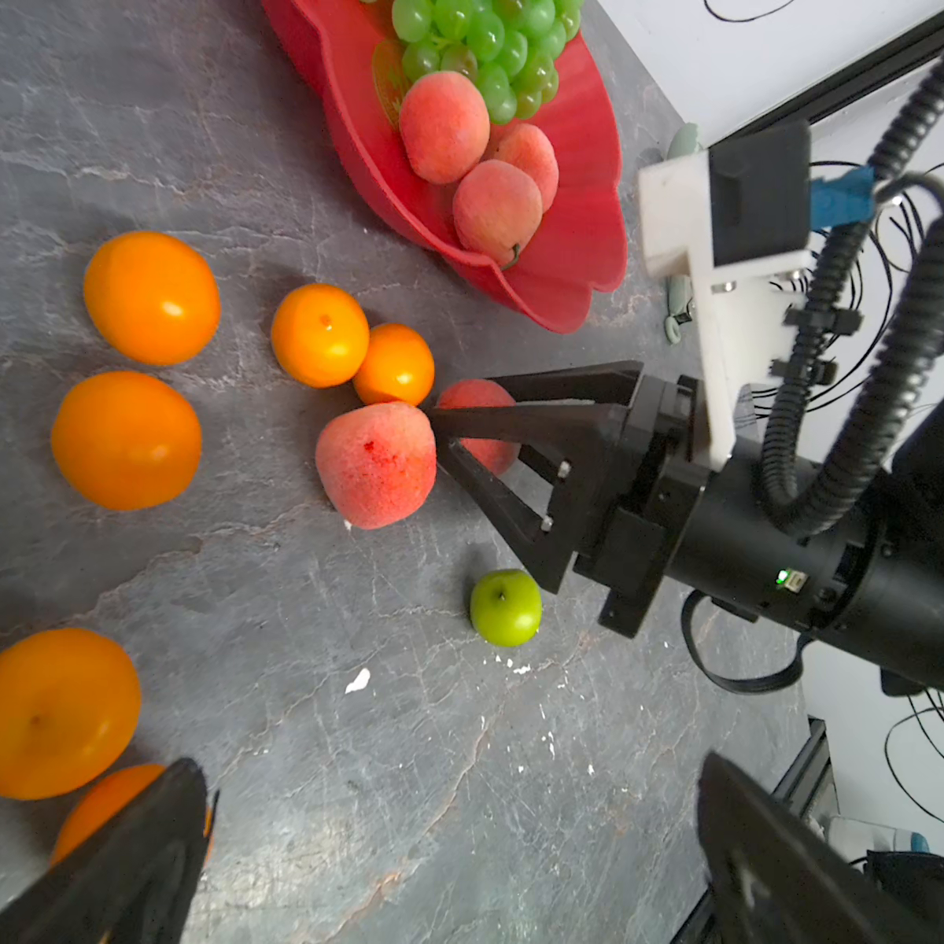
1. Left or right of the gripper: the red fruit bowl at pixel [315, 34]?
left
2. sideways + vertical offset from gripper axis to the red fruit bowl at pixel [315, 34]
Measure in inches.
1.7 left, 5.1 up
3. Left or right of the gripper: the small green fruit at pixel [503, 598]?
right
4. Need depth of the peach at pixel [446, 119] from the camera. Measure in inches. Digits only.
9.1
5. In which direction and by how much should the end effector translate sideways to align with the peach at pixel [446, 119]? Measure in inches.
0.1 left
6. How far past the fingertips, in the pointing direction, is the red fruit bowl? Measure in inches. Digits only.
5.6
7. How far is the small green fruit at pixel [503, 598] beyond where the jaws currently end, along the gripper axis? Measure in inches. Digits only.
4.6
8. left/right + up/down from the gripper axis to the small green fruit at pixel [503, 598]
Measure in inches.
0.8 right, 2.2 down
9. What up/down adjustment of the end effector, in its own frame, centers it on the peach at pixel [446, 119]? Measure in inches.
4.5 up
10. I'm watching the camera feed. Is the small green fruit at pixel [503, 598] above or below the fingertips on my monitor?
above
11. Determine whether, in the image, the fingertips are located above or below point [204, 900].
above
